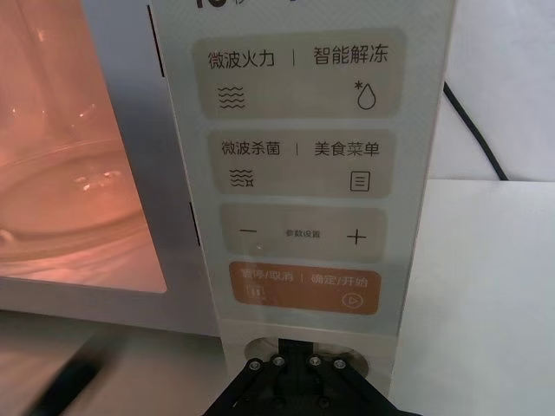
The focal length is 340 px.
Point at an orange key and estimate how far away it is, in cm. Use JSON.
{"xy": [303, 289], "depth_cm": 13.2}
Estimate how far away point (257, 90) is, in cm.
9.9
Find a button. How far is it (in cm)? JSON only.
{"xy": [258, 347], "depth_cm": 14.9}
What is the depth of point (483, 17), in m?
0.31
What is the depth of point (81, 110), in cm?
40.9
